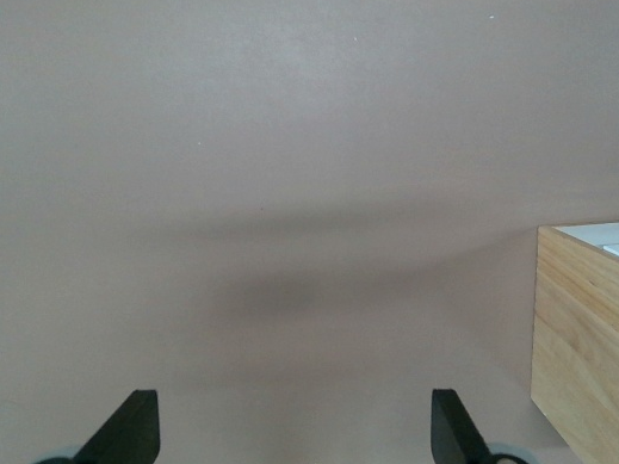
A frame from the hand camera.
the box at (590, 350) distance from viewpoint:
499 mm
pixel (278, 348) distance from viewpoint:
633 mm
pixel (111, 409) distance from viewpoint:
651 mm
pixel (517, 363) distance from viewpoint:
643 mm
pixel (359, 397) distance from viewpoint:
652 mm
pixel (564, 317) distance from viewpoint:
549 mm
